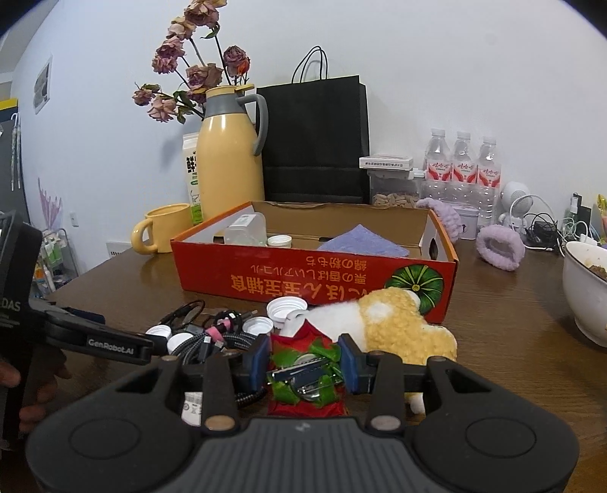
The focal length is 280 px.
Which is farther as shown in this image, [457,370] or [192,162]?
[192,162]

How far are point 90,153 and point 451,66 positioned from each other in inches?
57.93

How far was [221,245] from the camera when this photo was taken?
303 mm

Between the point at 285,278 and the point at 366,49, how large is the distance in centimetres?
62.1

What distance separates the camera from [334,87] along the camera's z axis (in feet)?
1.624

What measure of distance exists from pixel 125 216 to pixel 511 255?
1330 millimetres

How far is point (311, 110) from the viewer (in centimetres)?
54.3

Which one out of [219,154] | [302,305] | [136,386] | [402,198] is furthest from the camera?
[402,198]

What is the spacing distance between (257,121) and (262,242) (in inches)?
12.71

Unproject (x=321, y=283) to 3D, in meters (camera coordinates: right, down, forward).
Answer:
(0.018, 0.010, 0.287)

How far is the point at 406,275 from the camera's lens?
255mm

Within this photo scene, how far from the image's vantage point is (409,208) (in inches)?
17.32

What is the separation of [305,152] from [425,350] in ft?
1.761

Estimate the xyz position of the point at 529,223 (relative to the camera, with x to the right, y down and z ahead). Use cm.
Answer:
(55.0, -12.1, 51.8)

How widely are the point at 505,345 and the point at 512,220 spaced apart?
1.502 ft

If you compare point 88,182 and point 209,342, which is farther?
point 88,182

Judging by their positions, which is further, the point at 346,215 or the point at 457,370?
the point at 346,215

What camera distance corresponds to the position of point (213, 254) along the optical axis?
312 mm

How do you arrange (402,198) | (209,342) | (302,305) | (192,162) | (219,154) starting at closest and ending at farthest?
(209,342)
(302,305)
(219,154)
(402,198)
(192,162)

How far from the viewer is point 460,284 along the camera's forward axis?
13.54 inches

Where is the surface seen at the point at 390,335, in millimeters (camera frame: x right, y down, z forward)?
(58, 42, 181)

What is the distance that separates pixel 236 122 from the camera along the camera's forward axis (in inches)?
19.14

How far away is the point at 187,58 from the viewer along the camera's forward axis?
654 mm
